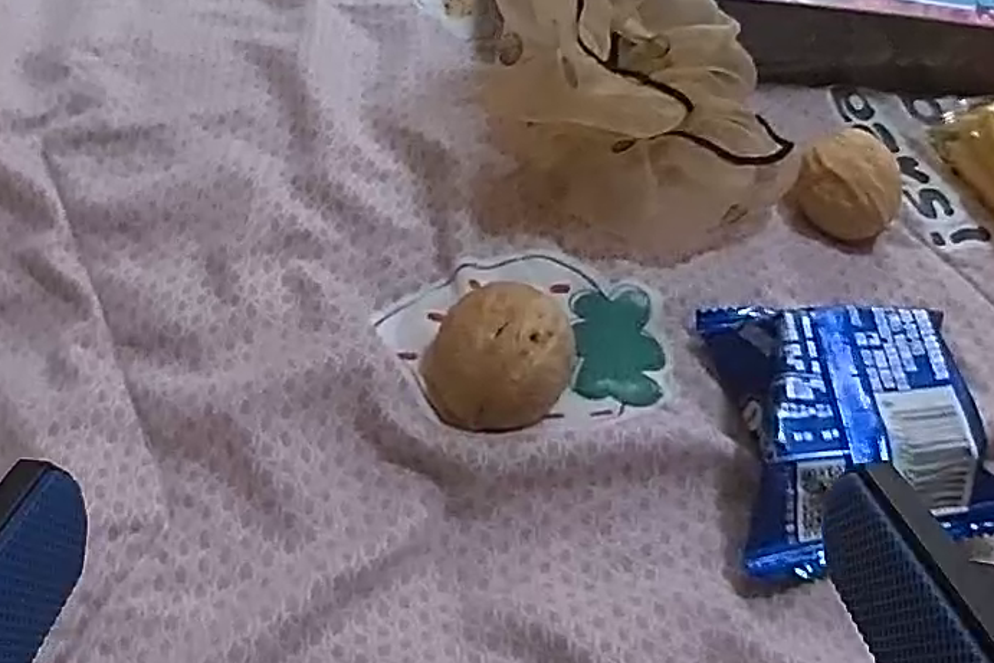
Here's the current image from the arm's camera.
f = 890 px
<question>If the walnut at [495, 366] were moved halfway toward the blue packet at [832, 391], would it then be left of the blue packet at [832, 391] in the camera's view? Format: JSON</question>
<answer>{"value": "yes"}</answer>
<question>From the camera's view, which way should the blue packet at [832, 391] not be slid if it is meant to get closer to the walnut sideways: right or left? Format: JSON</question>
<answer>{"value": "right"}</answer>
